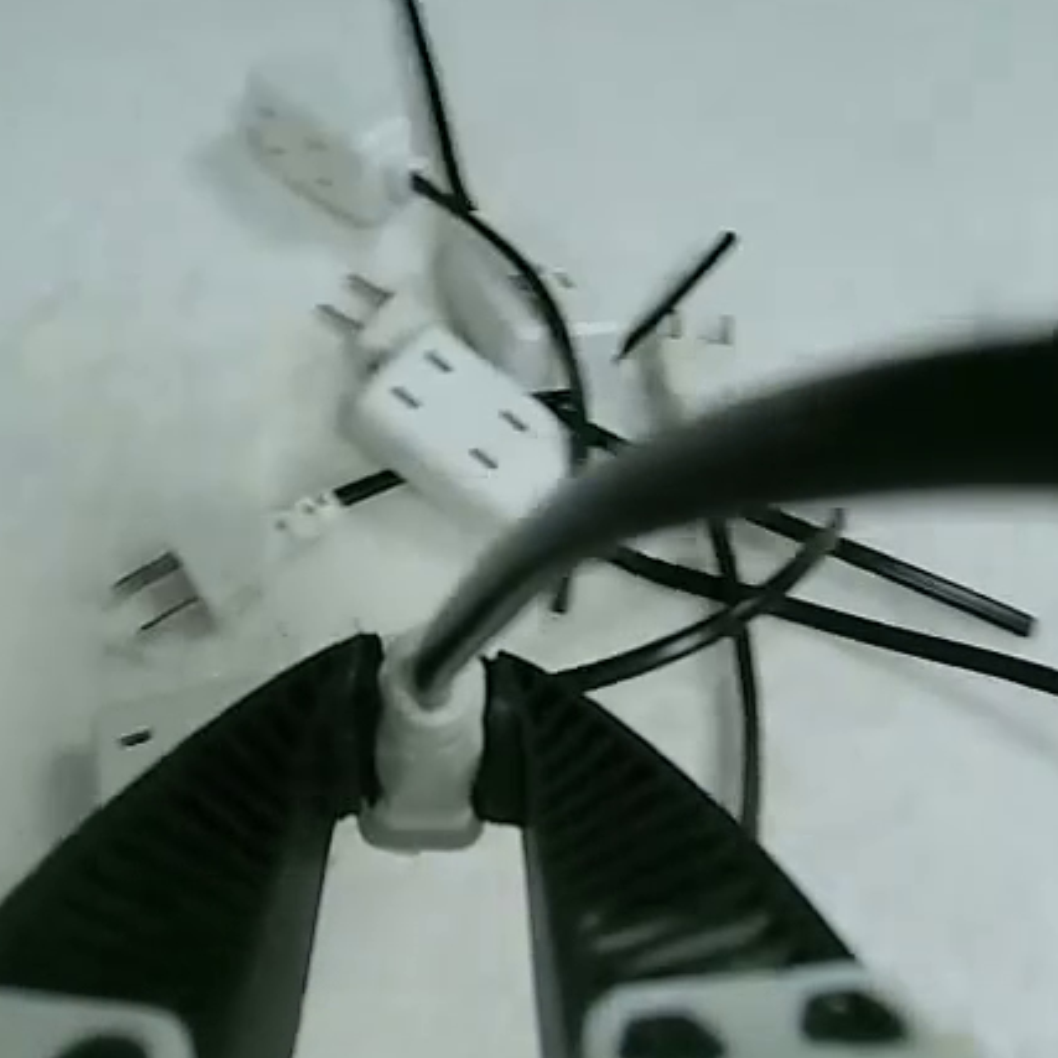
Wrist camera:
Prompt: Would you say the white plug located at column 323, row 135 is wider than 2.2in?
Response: no

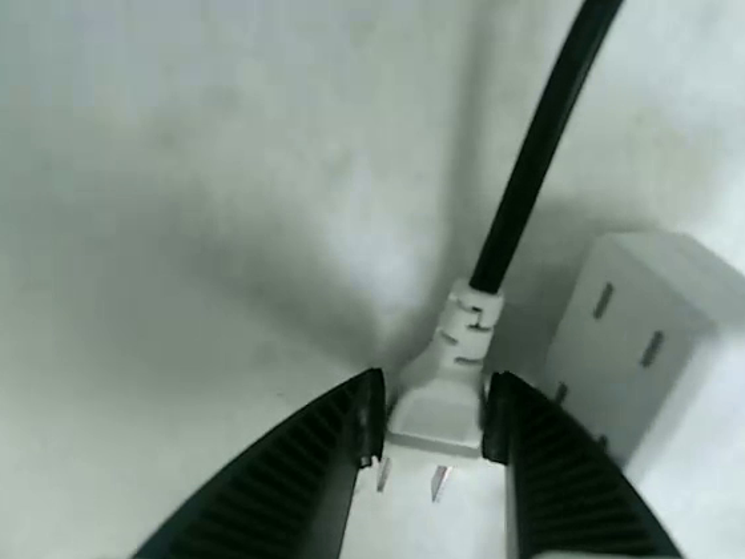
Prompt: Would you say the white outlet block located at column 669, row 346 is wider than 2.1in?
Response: no

